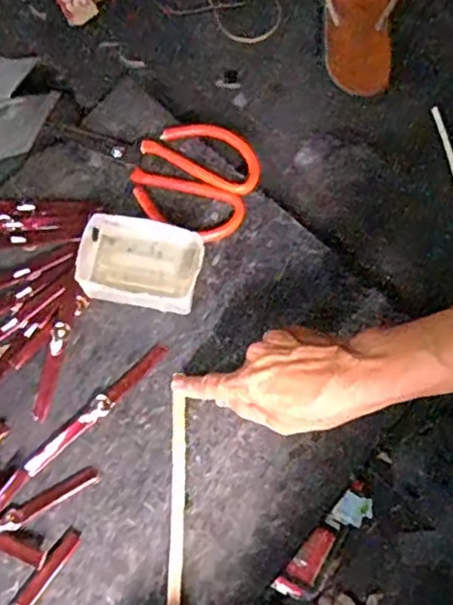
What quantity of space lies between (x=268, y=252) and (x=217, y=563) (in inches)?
10.76

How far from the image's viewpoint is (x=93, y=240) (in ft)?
1.77

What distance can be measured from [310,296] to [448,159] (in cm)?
21.9

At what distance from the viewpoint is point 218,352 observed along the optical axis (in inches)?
22.24

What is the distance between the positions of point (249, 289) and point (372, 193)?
172 millimetres

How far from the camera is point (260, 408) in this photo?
485mm

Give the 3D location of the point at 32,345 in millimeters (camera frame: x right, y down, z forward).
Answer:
(-171, 38, 557)

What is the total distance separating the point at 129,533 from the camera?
0.52 metres

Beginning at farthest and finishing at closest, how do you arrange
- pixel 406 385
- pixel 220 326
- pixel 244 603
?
1. pixel 220 326
2. pixel 244 603
3. pixel 406 385

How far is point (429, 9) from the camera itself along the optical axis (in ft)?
2.25

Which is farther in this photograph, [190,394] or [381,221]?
[381,221]

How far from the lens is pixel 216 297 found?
0.58 m

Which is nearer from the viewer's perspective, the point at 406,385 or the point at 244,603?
the point at 406,385

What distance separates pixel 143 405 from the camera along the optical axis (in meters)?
0.55

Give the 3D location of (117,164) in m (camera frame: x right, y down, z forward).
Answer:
(-0.103, -0.130, 0.603)

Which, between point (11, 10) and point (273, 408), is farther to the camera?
point (11, 10)

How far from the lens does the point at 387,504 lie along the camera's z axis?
0.55m

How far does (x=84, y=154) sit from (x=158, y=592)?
1.293 ft

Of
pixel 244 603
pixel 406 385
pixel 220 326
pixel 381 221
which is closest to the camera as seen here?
pixel 406 385

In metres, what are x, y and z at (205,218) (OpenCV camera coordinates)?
(-0.019, -0.078, 0.597)

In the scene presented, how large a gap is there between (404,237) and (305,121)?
162mm

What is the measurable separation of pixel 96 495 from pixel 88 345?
0.13m

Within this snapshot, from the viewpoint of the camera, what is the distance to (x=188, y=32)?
26.68 inches
